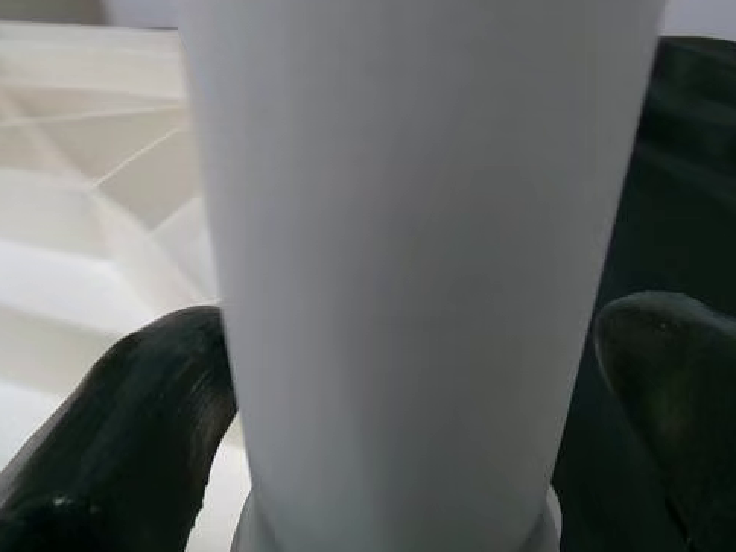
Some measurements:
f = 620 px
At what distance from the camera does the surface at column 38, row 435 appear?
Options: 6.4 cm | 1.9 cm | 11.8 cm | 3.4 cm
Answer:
6.4 cm
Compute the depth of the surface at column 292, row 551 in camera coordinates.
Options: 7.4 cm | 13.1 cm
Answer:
7.4 cm
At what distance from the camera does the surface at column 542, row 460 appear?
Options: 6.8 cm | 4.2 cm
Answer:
6.8 cm
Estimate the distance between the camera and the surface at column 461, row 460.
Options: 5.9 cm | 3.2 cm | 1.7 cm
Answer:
5.9 cm
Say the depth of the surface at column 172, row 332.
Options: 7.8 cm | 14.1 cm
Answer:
7.8 cm
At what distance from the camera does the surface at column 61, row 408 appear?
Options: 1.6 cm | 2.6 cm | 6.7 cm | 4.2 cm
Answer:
6.7 cm
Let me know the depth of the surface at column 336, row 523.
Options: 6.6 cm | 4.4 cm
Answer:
6.6 cm
